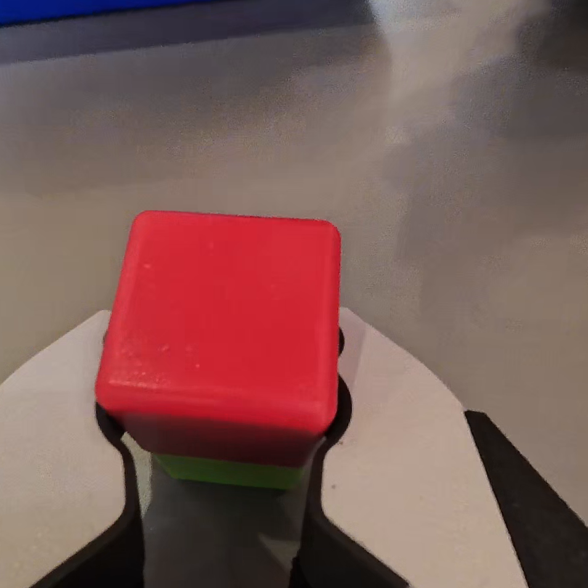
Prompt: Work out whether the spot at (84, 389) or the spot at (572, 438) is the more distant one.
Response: The spot at (572, 438).

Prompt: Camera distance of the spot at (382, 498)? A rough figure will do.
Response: Roughly 7cm.

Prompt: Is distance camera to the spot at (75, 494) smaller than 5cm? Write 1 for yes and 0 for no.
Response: 0

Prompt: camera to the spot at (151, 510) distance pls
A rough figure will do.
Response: Roughly 14cm.

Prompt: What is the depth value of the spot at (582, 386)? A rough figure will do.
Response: Roughly 18cm.

